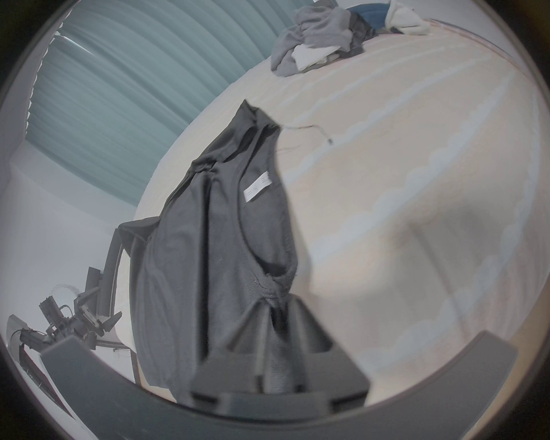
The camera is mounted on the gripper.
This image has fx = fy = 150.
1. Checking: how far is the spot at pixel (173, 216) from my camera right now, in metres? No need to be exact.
about 0.26 metres
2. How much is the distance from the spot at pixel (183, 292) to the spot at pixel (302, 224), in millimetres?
about 157 millimetres
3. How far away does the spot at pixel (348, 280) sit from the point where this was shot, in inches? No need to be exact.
about 3 inches
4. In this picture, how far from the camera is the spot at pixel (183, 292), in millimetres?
about 148 millimetres
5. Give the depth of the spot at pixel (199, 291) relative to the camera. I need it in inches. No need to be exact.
about 5 inches
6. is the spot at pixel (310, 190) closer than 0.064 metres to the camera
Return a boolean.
false
